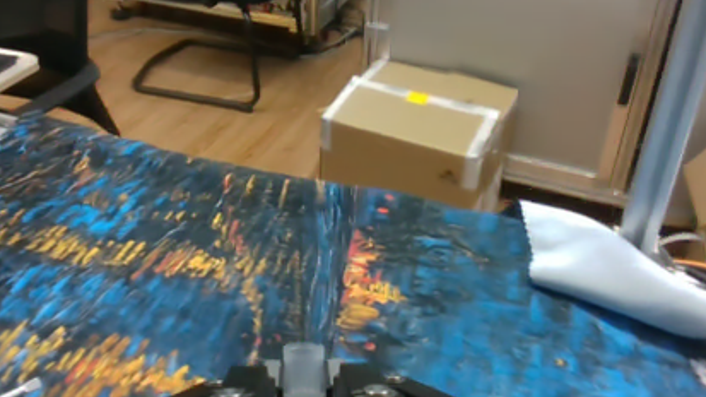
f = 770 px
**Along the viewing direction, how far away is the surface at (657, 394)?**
0.61 m

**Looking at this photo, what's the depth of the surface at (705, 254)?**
1.81 m

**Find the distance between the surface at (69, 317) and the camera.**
0.65 m

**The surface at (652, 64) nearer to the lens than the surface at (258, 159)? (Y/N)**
Y

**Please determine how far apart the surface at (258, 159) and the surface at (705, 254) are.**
1.27 m

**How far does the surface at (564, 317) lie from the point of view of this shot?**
0.68 m

